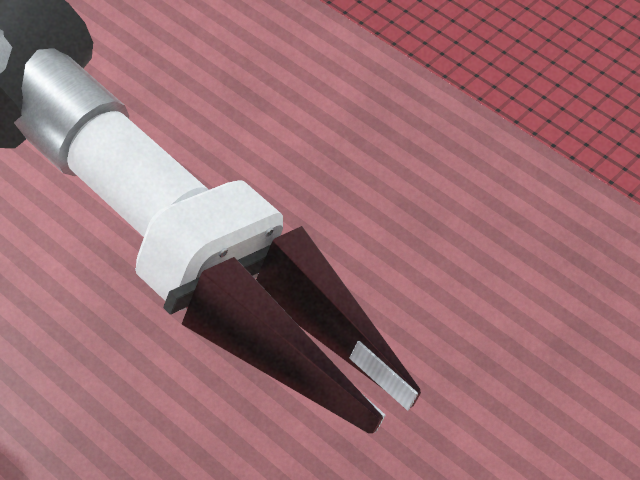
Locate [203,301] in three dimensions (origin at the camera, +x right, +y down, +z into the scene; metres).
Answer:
(-0.055, 0.029, 0.642)

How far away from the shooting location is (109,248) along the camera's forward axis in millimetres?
1034

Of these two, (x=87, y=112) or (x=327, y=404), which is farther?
(x=87, y=112)

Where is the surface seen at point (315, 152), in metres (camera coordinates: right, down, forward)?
(-0.004, -0.071, 1.095)

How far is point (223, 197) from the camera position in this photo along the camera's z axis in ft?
2.22

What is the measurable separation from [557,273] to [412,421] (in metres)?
0.17

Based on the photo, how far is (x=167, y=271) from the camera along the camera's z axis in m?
0.65

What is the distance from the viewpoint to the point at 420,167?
3.563 feet

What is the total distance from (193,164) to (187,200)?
426 millimetres

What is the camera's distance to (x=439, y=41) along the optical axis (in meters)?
2.47

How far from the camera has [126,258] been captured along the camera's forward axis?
1028mm

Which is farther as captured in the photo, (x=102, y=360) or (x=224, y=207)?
(x=102, y=360)

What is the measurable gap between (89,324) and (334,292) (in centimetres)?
37.3

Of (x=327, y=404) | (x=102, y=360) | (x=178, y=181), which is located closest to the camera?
(x=327, y=404)

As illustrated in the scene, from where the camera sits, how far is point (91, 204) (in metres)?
1.06

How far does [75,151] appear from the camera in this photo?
69.5 cm

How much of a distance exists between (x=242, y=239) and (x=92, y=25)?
1.886 feet

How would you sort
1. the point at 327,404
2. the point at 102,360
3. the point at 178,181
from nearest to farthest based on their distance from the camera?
the point at 327,404
the point at 178,181
the point at 102,360

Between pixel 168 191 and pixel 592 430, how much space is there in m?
0.41

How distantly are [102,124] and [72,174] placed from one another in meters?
0.04

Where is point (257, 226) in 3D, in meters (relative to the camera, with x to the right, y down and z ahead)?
(-0.031, -0.007, 0.670)

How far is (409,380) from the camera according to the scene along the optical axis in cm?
64.5

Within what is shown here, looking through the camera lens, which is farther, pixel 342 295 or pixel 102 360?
pixel 102 360
